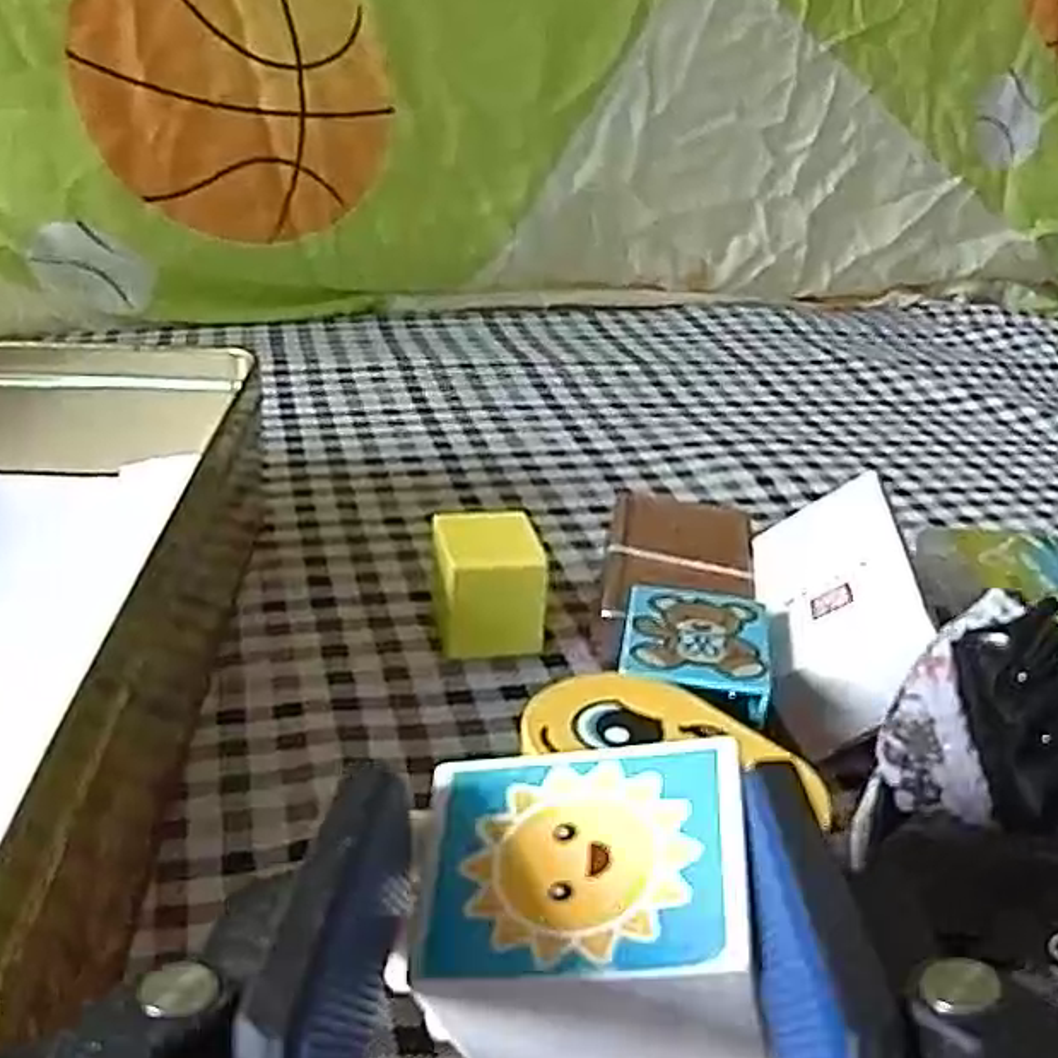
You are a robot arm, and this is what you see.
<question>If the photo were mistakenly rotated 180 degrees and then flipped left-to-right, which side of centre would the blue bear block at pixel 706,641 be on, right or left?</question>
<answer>right</answer>
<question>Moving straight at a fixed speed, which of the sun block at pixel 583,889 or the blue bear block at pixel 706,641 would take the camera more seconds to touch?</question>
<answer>the blue bear block</answer>
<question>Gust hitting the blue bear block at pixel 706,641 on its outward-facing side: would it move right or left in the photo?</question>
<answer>left</answer>
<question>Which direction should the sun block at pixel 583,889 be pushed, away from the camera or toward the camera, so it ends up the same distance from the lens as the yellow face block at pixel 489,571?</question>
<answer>away from the camera</answer>
